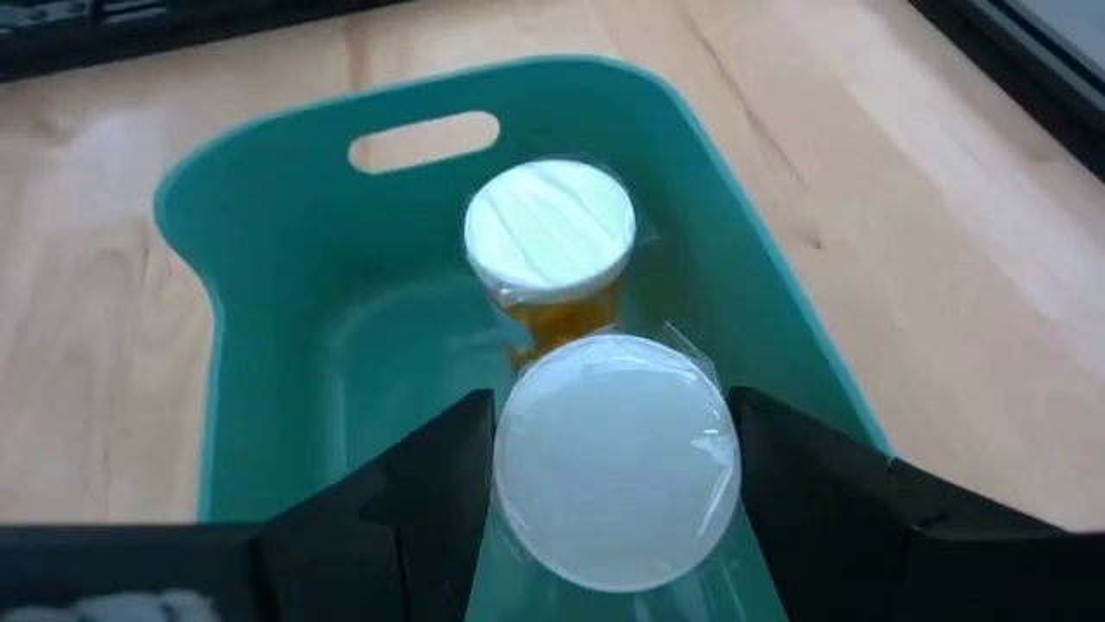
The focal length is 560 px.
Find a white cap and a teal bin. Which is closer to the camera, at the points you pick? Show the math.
White cap: pixel (615, 437), depth ≈ 9.7 cm
Teal bin: pixel (320, 244), depth ≈ 18.4 cm
Comparison: 9.7 < 18.4
Answer: white cap
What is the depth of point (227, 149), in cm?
15.1
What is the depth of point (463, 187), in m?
0.188
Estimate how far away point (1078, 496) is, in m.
0.166
